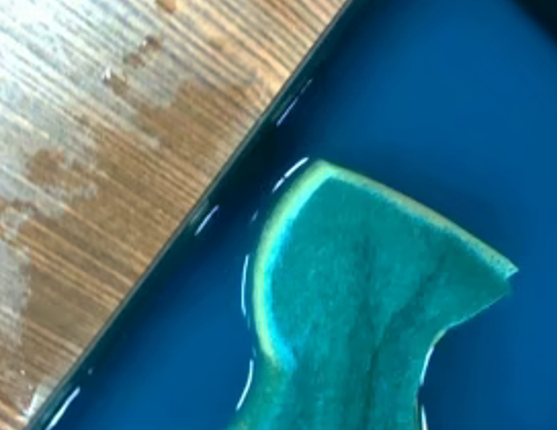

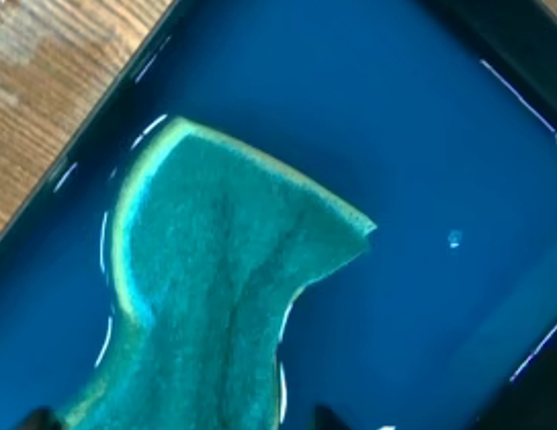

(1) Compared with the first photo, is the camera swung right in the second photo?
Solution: yes
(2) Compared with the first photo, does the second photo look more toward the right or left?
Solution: right
